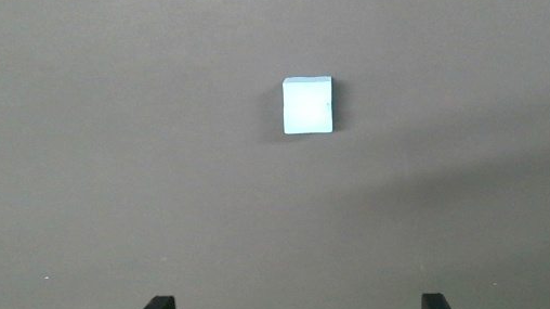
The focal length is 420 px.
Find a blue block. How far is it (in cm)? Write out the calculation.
Position in the image: (308, 114)
Edge pixels: (307, 77), (308, 133)
Size in the image = sqrt((308 - 307)**2 + (133 - 77)**2) = 56 px
Real size ~ 6.6 cm
Distance = focal length * real size / size in the image = 420 * 6.6 / 56 = 49.5 cm
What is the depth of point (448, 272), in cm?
62.6
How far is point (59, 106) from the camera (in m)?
0.561
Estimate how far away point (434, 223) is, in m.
0.604
